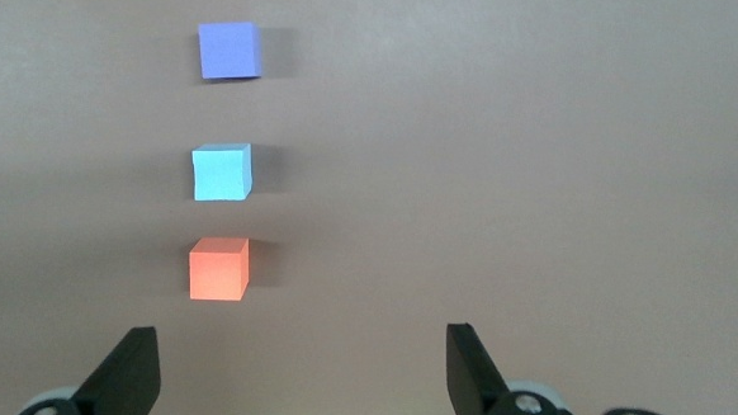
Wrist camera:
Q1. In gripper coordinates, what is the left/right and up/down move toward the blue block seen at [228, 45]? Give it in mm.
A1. 105 millimeters to the left; 138 millimeters up

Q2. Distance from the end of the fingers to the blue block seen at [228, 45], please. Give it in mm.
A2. 440 millimeters

